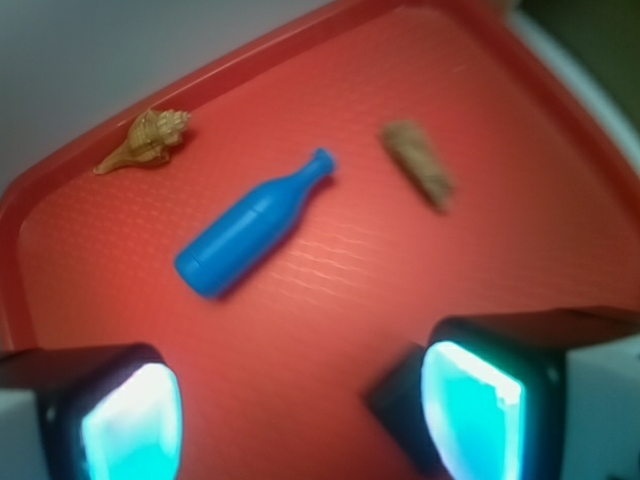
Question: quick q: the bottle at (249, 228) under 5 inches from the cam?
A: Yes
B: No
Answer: B: No

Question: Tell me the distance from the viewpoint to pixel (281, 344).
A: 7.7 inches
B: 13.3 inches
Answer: A: 7.7 inches

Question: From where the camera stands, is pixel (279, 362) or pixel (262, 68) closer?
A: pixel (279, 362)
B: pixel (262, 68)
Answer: A: pixel (279, 362)

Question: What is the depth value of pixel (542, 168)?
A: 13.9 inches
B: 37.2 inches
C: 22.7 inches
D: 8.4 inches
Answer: D: 8.4 inches

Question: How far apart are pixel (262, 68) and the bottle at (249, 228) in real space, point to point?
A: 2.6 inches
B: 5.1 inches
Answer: B: 5.1 inches

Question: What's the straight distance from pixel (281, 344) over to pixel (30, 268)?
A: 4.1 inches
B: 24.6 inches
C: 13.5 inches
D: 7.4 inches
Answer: D: 7.4 inches

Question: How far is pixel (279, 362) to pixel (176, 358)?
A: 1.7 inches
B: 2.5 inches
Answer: B: 2.5 inches

